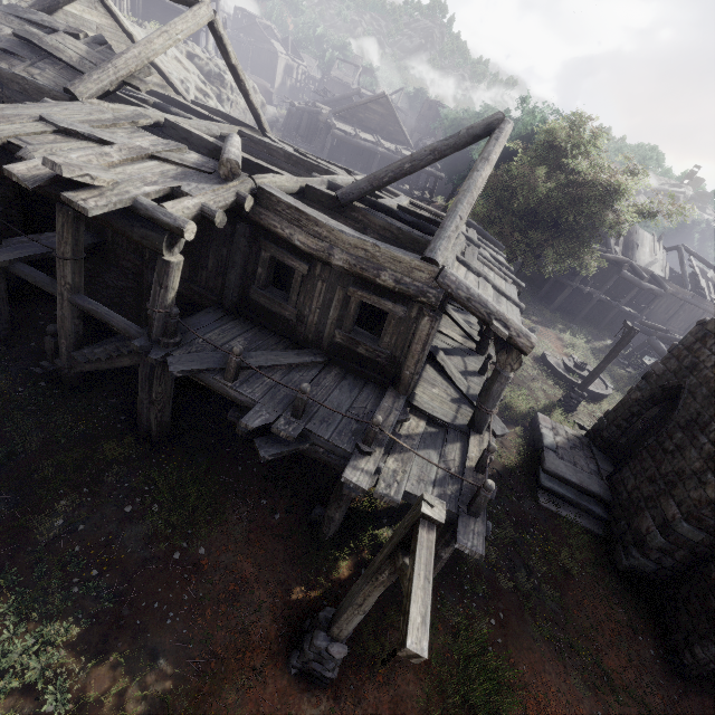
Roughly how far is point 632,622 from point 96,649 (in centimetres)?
1247

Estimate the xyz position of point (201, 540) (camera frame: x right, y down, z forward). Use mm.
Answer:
(-3207, 3758, 7355)

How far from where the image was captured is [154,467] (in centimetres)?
805

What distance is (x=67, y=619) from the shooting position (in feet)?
18.7

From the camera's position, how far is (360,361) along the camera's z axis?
8.66 m

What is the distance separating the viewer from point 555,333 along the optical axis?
26141 mm

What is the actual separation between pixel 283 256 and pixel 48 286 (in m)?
5.01

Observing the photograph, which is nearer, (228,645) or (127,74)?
(228,645)

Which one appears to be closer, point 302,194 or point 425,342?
point 425,342

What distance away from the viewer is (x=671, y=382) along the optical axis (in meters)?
12.1

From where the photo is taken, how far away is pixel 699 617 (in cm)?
900

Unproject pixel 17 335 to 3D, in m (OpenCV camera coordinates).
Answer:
(-8.91, -0.57, 9.37)

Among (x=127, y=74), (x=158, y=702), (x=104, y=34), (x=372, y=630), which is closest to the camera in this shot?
(x=158, y=702)

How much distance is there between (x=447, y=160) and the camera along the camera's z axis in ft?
141

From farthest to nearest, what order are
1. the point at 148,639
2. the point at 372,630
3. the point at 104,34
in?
the point at 104,34, the point at 372,630, the point at 148,639

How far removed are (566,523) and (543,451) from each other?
2.51 meters

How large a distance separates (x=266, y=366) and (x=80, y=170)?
4.45m

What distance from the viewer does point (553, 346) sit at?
24.0 m

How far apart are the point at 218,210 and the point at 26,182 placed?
108 inches

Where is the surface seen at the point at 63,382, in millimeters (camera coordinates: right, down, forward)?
(-7179, 613, 8719)

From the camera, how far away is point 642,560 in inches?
401

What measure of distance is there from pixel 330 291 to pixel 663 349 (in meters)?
26.0

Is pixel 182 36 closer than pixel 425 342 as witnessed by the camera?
No
